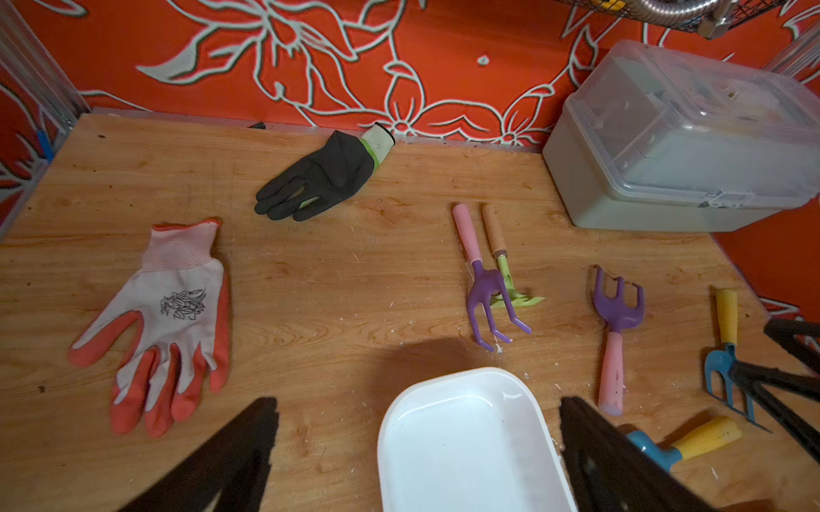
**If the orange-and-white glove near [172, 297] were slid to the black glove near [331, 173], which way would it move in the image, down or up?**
up

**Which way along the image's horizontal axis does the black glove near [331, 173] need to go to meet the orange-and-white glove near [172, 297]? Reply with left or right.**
left

